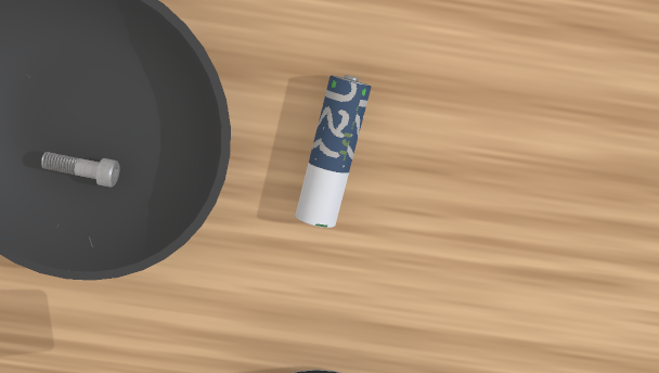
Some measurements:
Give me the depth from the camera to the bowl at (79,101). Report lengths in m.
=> 0.242 m
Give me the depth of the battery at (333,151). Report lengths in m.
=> 0.230 m
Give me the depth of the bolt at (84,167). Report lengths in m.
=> 0.239 m
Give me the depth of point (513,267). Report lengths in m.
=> 0.249 m
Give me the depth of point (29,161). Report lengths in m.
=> 0.247 m
